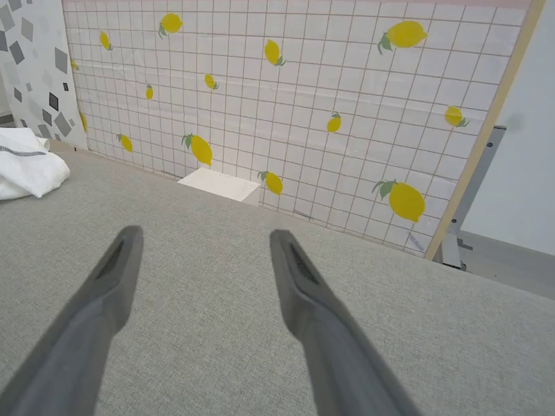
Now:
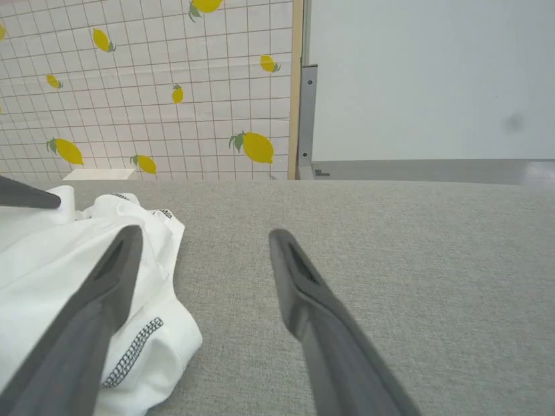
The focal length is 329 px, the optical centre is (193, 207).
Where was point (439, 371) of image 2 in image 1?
out of view
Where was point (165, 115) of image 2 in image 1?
[312, 141]
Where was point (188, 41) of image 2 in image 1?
[367, 72]
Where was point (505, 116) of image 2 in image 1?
out of view
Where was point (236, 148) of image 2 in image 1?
[379, 195]
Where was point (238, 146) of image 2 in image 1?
[383, 193]
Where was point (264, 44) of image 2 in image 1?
[457, 95]
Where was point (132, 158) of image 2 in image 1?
[261, 173]
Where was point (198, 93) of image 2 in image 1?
[358, 127]
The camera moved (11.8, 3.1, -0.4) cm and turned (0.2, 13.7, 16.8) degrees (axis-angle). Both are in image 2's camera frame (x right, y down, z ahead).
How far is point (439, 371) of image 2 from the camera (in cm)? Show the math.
In image 1: out of view, so can't triangulate
Depth by eye: about 17.7 cm
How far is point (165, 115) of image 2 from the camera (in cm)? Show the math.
In image 1: (312, 141)
Lens distortion: small
Without the rotation = (312, 141) rotated by (-0.2, -13.7, -16.8) degrees = (207, 126)
Disparity in x = 207 - 165 = 42 px
Pixels from centre = 207 - 193 = 14 px
Depth = (focal length * move right - pixels from centre * move ahead) / disparity = (329 * 11.8 - 14 * (-0.4)) / 42 = (3882.2 - (-5.6)) / 42 = 3887.8 / 42 = 92.6 cm
